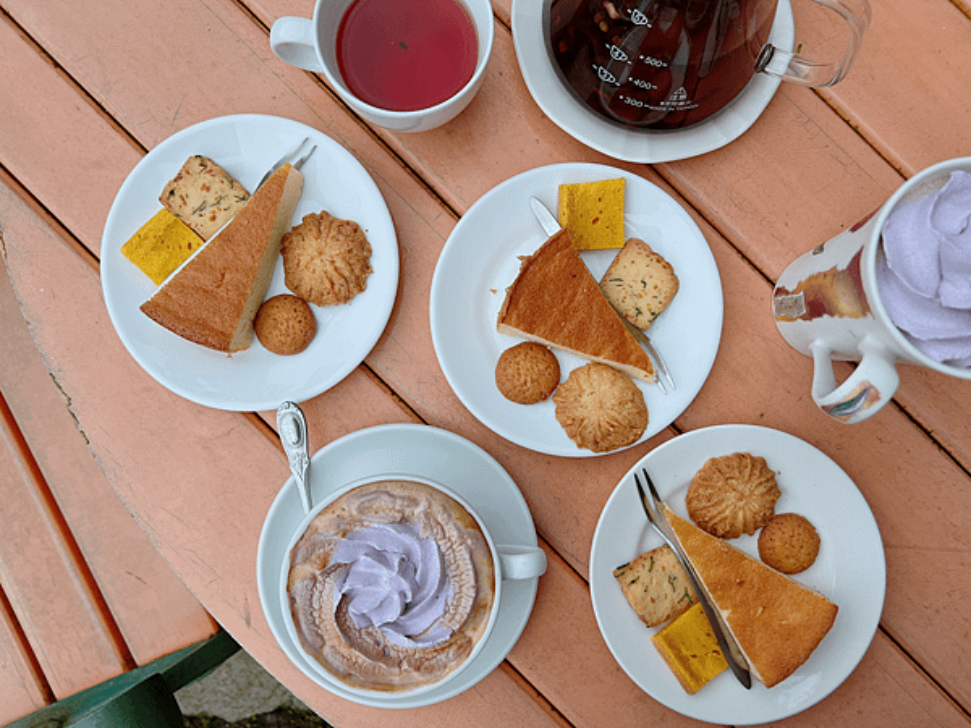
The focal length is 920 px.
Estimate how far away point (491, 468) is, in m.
0.545
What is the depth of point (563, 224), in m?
0.538
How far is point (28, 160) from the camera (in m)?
0.562
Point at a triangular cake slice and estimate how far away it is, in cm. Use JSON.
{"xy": [230, 270], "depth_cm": 53.6}
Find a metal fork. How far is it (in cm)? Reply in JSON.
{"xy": [695, 581], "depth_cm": 55.0}
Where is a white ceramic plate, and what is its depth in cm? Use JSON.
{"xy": [256, 361], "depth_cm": 54.7}
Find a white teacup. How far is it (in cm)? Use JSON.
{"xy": [500, 568], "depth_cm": 47.0}
